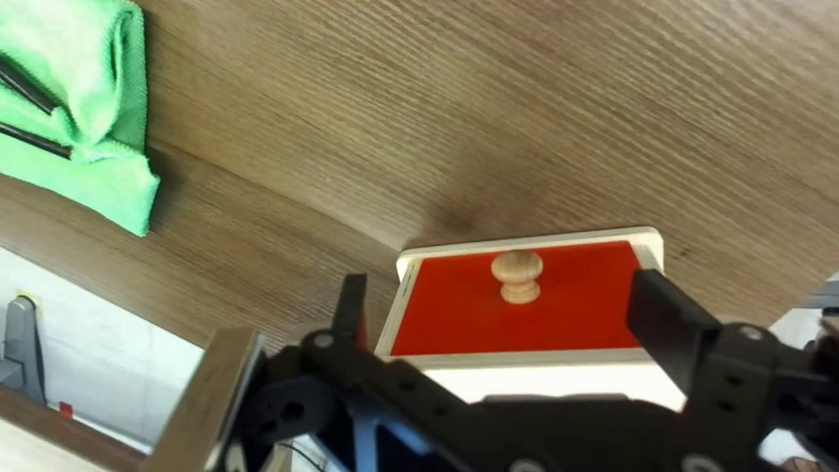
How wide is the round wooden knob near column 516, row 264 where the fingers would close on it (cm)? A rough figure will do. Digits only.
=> 2
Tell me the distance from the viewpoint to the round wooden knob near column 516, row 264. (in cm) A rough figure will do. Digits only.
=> 22
